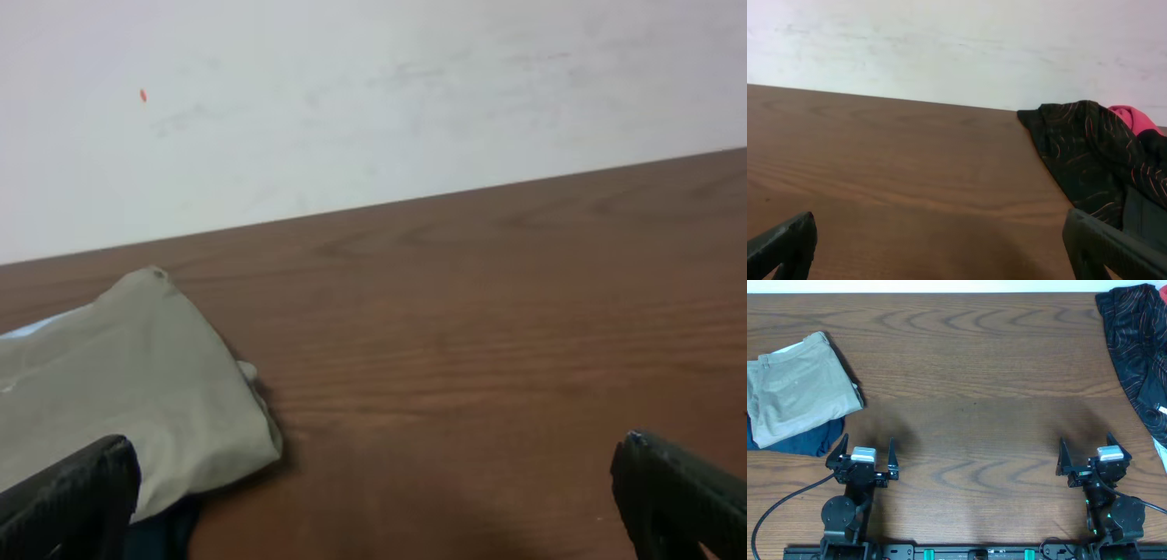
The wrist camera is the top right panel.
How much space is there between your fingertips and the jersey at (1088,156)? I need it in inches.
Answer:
Approximately 16.4 in.
